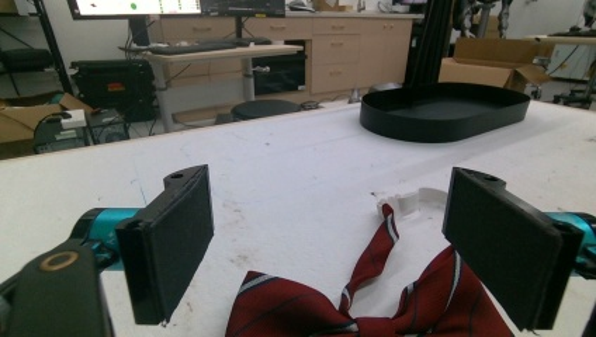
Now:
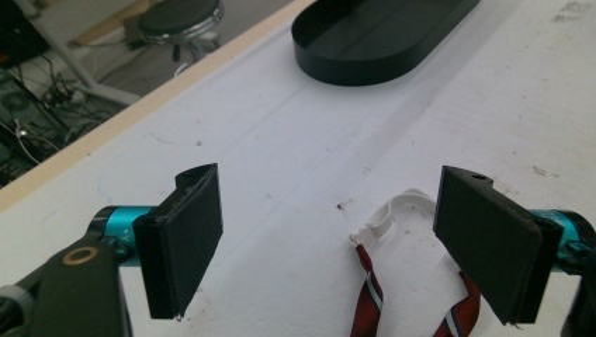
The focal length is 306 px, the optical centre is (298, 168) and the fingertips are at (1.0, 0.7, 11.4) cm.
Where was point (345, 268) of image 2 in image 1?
[367, 225]
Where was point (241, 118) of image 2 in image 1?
[305, 139]
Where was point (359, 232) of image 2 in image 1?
[387, 198]
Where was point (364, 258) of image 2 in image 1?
[386, 209]
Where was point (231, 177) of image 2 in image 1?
[287, 163]
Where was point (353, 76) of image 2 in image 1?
[403, 132]
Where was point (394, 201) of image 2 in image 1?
[421, 191]
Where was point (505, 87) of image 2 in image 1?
[536, 163]
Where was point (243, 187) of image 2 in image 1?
[295, 169]
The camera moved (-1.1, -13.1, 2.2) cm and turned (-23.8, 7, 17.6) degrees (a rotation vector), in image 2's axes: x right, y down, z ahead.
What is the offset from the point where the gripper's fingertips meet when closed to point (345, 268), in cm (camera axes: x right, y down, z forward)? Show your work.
Same point in image 1: (367, 225)
Lens distortion: small
With the camera's turn undone = (367, 225) rotated by (23.8, -7, -17.6) degrees = (324, 80)
Shift in y = 80 - 268 = -188 px
Pixels from centre = 80 - 168 = -88 px
Depth = (focal length * move down - pixels from centre * move ahead) / shift = (306 * (-13.1) - (-88) * 2.2) / (-188) = (-4008.6 - (-193.6)) / (-188) = -3815 / (-188) = 20.3 cm
Right of the camera = (x - centre x) * depth / focal length = (345 - 298) * 20.3 / 306 = 3.1 cm
Down from the camera = (y - centre y) * depth / focal length = (268 - 168) * 20.3 / 306 = 6.6 cm
From the fingertips = (right, down, depth) - fingertips = (3.1, 6.6, 20.3) - (1.0, 0.7, 11.4) = (2.1, 5.9, 8.9) cm
Would the fingertips close on that exact spot? no
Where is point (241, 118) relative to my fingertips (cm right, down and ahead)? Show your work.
Same point in image 1: (305, 139)
Lens distortion: small
With the camera's turn undone = (305, 139) rotated by (23.8, -7, -17.6) degrees = (234, 4)
Shift in y = 4 - 118 = -114 px
Pixels from centre = 4 - 168 = -164 px
Depth = (focal length * move down - pixels from centre * move ahead) / shift = (306 * (-13.1) - (-164) * 2.2) / (-114) = (-4008.6 - (-360.8)) / (-114) = -3647.8 / (-114) = 32.0 cm
Right of the camera = (x - centre x) * depth / focal length = (241 - 298) * 32.0 / 306 = -6.0 cm
Down from the camera = (y - centre y) * depth / focal length = (118 - 168) * 32.0 / 306 = -5.2 cm
From the fingertips = (right, down, depth) - fingertips = (-6.0, -5.2, 32.0) - (1.0, 0.7, 11.4) = (-7.0, -5.9, 20.6) cm
Would the fingertips close on that exact spot? no
